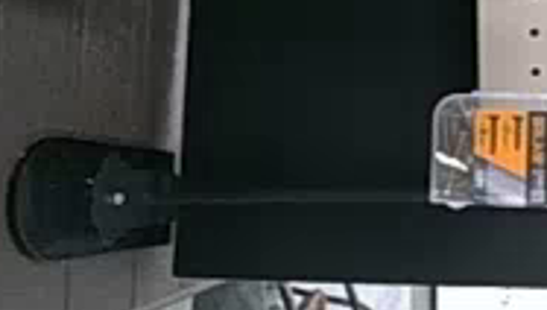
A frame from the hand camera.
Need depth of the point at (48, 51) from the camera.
43.6 cm.
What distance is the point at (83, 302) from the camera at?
48.5 cm.
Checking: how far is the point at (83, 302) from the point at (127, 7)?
22.3 cm.
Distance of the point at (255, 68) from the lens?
55.9 cm.
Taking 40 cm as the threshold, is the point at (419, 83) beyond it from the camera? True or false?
True.
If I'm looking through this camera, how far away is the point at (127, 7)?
51.6 cm.
